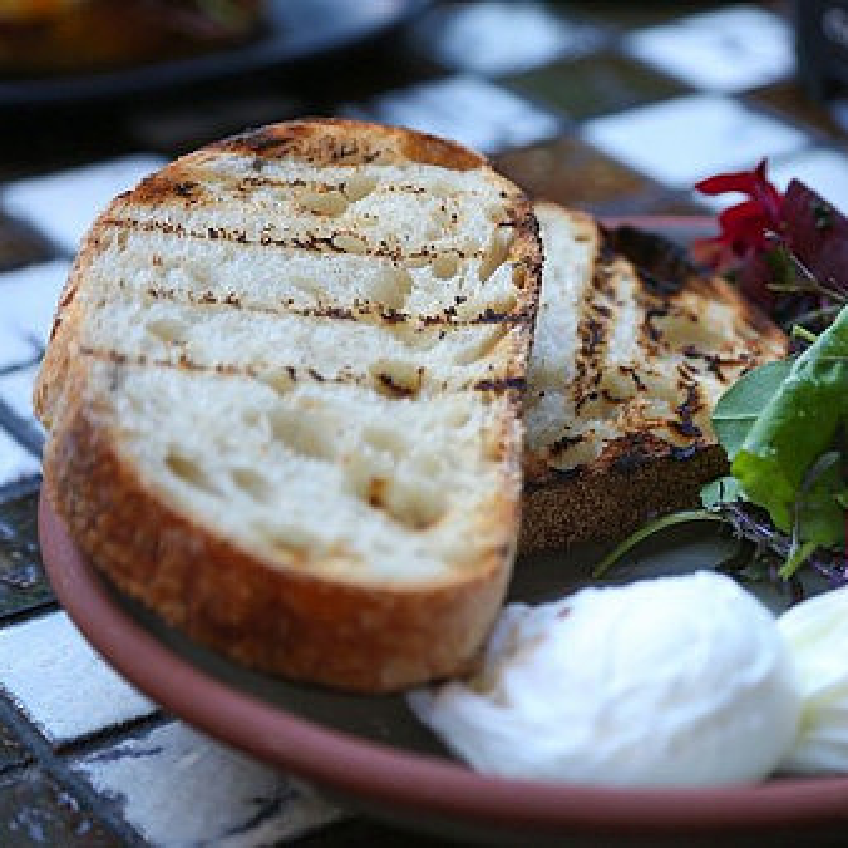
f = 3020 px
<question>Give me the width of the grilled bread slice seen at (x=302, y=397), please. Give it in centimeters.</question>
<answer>Roughly 10.1 centimeters</answer>
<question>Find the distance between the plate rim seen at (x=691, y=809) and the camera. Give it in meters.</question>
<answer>Roughly 0.549 meters</answer>
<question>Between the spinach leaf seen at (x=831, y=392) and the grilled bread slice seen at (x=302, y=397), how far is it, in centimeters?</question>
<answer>Roughly 11.4 centimeters</answer>
